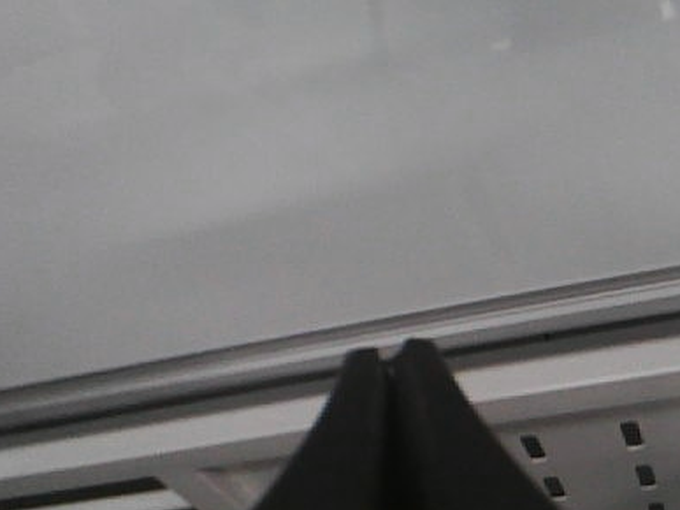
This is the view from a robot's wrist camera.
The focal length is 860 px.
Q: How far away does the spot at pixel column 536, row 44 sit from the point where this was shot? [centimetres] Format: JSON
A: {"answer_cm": 19.8}
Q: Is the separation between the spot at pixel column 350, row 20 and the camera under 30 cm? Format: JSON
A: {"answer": true}
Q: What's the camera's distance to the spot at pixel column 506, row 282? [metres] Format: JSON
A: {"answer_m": 0.263}
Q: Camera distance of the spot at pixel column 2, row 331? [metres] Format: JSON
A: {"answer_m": 0.296}
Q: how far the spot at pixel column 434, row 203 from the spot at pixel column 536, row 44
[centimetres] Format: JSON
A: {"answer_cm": 5.9}
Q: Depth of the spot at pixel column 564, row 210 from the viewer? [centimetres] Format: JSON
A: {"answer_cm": 24.1}
